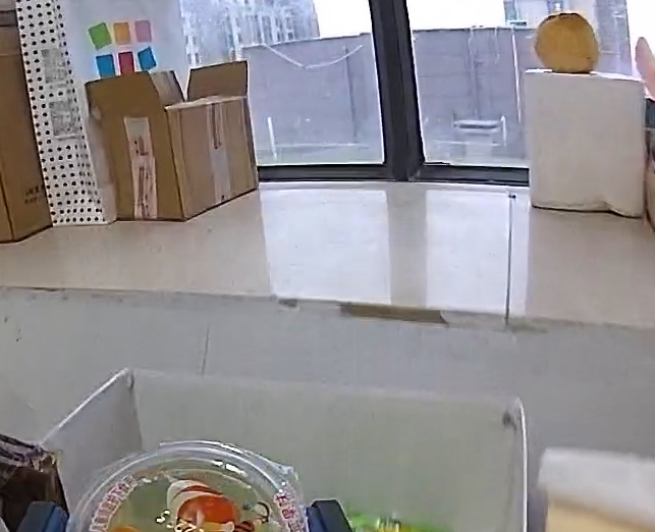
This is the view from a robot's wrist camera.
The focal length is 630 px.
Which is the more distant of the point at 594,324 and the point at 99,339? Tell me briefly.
The more distant is the point at 99,339.
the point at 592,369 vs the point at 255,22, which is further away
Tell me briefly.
The point at 255,22 is more distant.
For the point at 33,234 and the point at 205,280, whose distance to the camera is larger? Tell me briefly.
The point at 33,234 is the more distant one.
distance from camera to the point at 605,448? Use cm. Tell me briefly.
48.3 cm, roughly.
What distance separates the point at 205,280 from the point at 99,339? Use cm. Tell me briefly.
My estimate is 13.1 cm.
